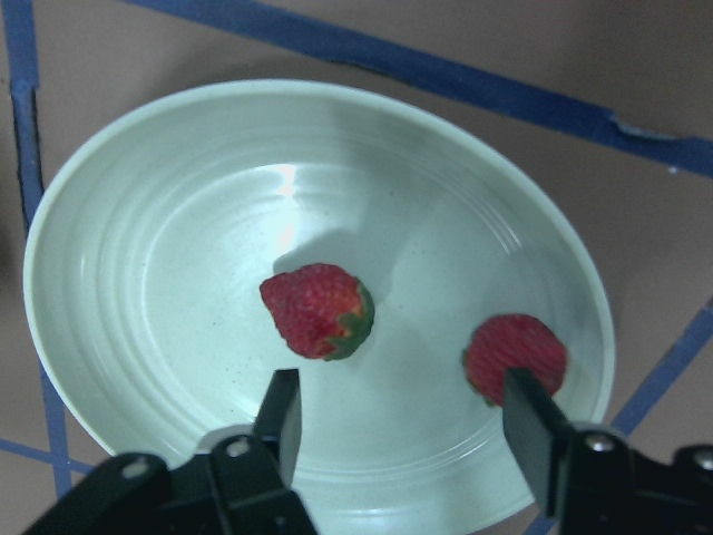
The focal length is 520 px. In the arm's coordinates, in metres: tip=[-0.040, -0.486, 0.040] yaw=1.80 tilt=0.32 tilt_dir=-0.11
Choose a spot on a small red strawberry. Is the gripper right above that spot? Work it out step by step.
Small red strawberry: pixel (320, 307)
Going straight down, the gripper lands at: (409, 326)
Offset right in the picture ≈ -0.027 m
Offset up in the picture ≈ 0.023 m
Picture right, in the arm's axes = (cos(yaw), sin(yaw)) = (cos(1.80), sin(1.80)) = (-0.227, 0.974)
Picture up, in the arm's axes = (-sin(yaw), cos(yaw)) = (-0.974, -0.227)
Move = offset right × picture right + offset up × picture up = -0.027 × (-0.227, 0.974) + 0.023 × (-0.974, -0.227) = (-0.016, -0.032) m
Goal = tip + move = (-0.040, -0.486) + (-0.016, -0.032) = (-0.056, -0.518) m
Distance to move = √((-0.016)² + (-0.032)²) = 0.036 m
Lined up (within 0.02 m)? 0.036 ≥ 0.02, so no
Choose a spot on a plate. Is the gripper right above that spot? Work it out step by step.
Plate: pixel (224, 186)
Going straight down, the gripper lands at: (409, 326)
Offset right in the picture ≈ -0.059 m
Offset up in the picture ≈ 0.054 m
Picture right, in the arm's axes = (cos(yaw), sin(yaw)) = (cos(1.80), sin(1.80)) = (-0.227, 0.974)
Picture up, in the arm's axes = (-sin(yaw), cos(yaw)) = (-0.974, -0.227)
Move = offset right × picture right + offset up × picture up = -0.059 × (-0.227, 0.974) + 0.054 × (-0.974, -0.227) = (-0.039, -0.070) m
Goal = tip + move = (-0.040, -0.486) + (-0.039, -0.070) = (-0.079, -0.556) m
Distance to move = √((-0.039)² + (-0.070)²) = 0.080 m
Lined up (within 0.02 m)? 0.080 ≥ 0.02, so no
